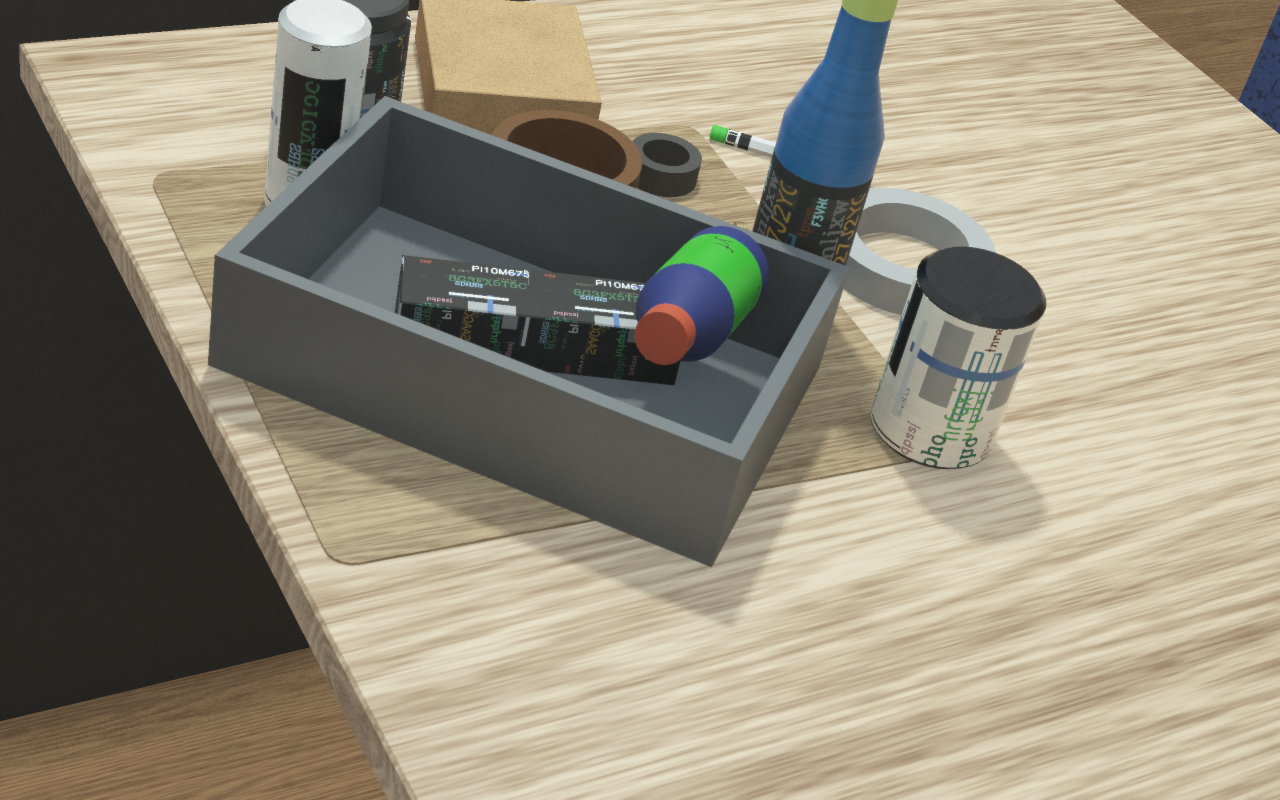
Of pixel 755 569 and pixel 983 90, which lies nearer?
pixel 755 569

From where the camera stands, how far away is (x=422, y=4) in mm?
1386

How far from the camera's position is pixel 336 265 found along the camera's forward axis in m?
1.191

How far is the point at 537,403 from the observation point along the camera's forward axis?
1033 mm

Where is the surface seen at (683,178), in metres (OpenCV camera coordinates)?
(0.029, -0.145, 1.315)

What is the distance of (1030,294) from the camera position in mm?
1108

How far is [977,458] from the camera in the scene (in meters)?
1.151

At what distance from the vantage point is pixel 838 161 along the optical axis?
113.6 centimetres

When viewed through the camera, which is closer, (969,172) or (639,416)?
(639,416)

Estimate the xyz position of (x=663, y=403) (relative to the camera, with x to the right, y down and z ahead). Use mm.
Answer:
(13, 2, 1146)

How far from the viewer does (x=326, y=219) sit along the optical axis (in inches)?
45.96

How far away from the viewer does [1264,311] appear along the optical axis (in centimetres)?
135.1

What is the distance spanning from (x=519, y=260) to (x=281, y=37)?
19.7 cm

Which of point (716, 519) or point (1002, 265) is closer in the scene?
point (716, 519)

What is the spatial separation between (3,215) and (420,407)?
67.2 cm

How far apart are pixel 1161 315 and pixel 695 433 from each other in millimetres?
448

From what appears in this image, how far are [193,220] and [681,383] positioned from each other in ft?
1.020

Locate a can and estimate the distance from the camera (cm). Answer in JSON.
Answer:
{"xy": [956, 357], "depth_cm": 109.8}
